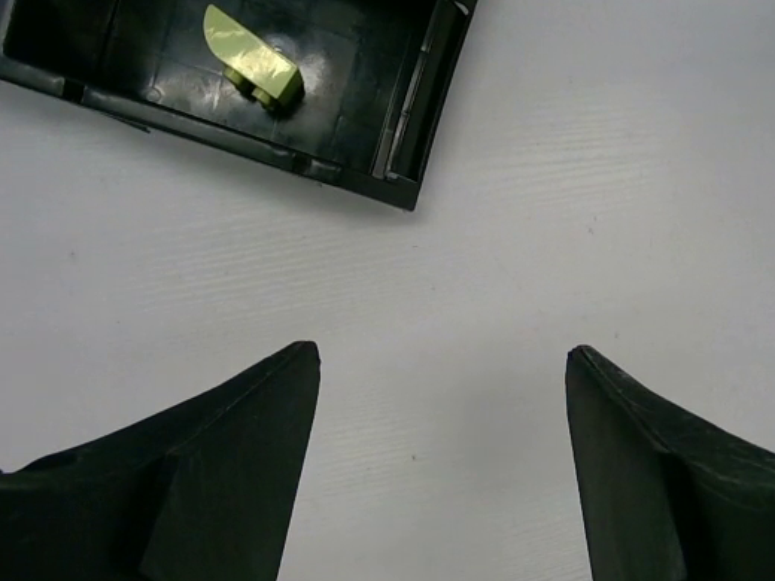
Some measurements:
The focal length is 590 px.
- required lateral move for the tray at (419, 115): left
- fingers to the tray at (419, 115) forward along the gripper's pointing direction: 16.5 cm
